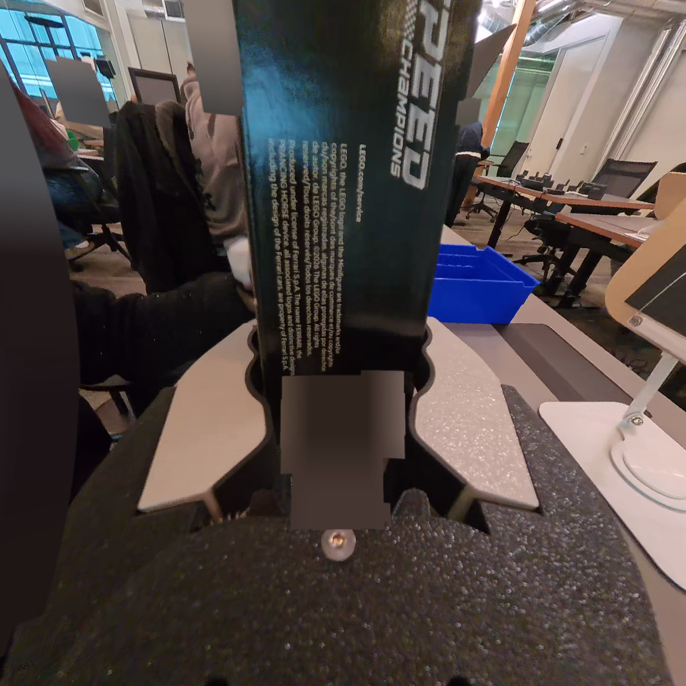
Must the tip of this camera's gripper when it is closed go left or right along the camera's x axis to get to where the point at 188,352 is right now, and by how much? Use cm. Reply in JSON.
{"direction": "left", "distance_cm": 21.9}

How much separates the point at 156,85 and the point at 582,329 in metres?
2.826

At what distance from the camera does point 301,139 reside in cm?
6.9

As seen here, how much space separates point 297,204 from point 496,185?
3311 mm

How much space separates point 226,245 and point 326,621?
31.0cm

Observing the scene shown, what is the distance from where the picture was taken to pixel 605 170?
2467mm

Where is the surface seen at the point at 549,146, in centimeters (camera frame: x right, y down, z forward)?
(349.7, -332.7, 487.7)

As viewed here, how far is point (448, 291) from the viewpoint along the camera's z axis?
21.33 inches

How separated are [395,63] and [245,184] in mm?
44

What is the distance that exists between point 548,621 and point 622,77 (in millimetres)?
6726

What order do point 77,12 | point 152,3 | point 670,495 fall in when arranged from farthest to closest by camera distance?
1. point 152,3
2. point 77,12
3. point 670,495

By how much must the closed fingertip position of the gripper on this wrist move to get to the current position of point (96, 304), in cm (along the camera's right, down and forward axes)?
(-31.9, -4.1, 23.0)

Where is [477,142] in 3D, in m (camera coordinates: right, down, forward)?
(1.492, -2.224, 3.184)

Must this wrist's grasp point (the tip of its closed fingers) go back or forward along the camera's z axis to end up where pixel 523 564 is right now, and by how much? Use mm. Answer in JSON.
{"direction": "back", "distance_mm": 97}

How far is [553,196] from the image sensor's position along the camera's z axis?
76.72 inches

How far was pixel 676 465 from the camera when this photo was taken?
1.157 ft

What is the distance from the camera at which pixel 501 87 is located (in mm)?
4157

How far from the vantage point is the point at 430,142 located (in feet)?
0.240

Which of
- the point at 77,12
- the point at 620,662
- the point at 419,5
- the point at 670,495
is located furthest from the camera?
the point at 77,12

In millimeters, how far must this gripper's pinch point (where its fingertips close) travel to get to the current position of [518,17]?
6107

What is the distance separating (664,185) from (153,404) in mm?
2291

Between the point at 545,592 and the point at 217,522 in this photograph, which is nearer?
the point at 545,592

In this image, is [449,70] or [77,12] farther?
[77,12]

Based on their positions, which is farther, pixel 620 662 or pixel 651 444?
pixel 651 444

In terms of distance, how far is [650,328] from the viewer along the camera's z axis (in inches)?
12.18

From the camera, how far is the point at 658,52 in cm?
372.0

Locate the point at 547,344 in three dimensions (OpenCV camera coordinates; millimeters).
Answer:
(399, 2, 561)
